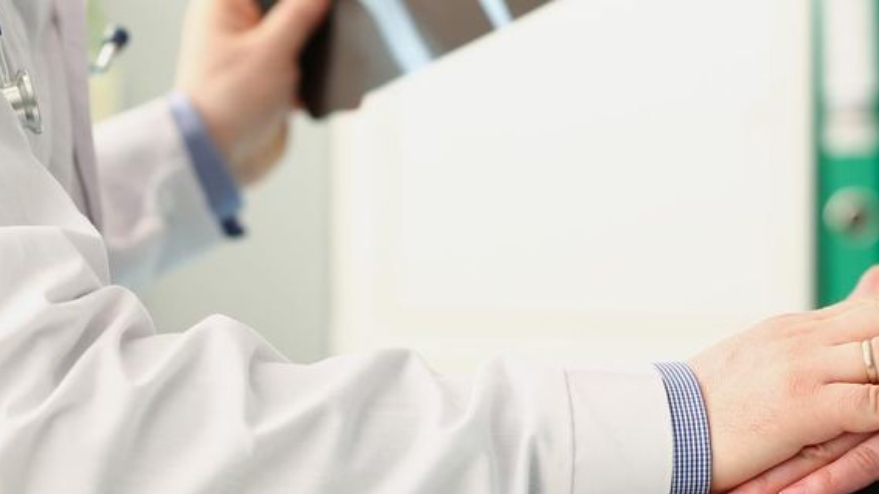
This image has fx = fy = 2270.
Q: Compare the depth of the white lab coat sleeve seen at (149, 194) and the blue striped shirt cuff seen at (687, 440); which is closer to the camera?
A: The blue striped shirt cuff
